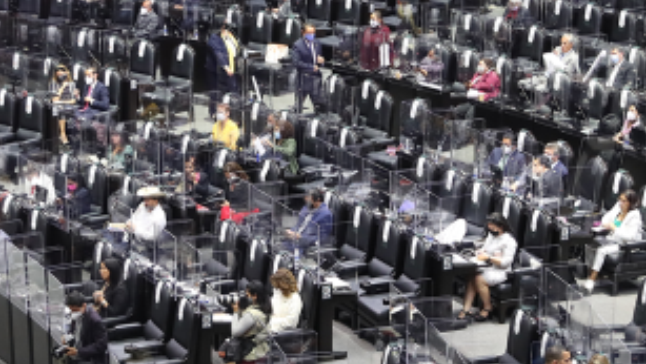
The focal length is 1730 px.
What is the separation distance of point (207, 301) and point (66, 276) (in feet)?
4.30

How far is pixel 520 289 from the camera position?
1350cm

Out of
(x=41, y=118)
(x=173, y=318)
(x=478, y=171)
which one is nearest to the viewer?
(x=173, y=318)

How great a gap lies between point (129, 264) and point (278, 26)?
7.61 m

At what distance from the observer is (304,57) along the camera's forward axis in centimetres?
1906

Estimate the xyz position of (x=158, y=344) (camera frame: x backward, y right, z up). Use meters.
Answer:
(-12.96, -1.23, -1.22)

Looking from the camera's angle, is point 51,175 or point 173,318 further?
point 51,175

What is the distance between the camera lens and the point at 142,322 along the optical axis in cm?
1331

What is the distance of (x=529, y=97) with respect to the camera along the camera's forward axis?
17.4 m

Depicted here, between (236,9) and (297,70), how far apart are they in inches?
89.4

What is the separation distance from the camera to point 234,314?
13.1m

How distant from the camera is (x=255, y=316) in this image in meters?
12.5

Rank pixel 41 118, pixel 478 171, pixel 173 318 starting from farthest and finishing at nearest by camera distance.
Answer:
pixel 41 118
pixel 478 171
pixel 173 318

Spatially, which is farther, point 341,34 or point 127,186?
point 341,34

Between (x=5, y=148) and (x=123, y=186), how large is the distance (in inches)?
58.8

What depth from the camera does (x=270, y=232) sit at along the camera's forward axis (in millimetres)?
14310

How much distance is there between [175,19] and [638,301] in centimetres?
996

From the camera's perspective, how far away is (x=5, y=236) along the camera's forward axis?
13835 millimetres

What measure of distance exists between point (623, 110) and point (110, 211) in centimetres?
495

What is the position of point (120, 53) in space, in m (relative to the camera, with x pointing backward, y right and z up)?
(-20.08, -2.34, 1.49)

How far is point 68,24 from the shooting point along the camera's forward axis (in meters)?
20.9

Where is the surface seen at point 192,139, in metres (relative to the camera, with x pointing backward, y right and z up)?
(-16.43, -1.24, 0.40)

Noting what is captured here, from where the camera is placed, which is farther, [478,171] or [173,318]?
[478,171]
